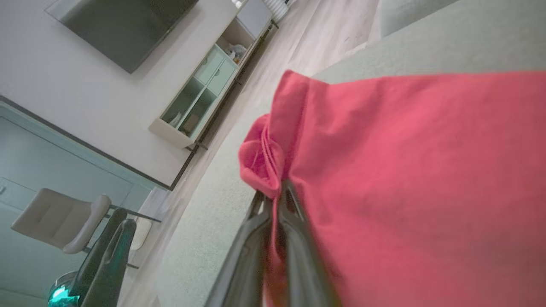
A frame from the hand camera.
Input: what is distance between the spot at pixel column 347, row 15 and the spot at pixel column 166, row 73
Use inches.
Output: approximately 66.4 in
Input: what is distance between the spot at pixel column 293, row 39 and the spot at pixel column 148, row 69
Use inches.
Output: approximately 54.7 in
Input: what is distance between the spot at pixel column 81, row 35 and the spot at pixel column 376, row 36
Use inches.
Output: approximately 83.5 in
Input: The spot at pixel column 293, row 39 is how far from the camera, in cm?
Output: approximately 194.5 cm
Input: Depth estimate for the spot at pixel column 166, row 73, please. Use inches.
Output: approximately 80.4 in
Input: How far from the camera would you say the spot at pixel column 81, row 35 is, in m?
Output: approximately 1.561 m
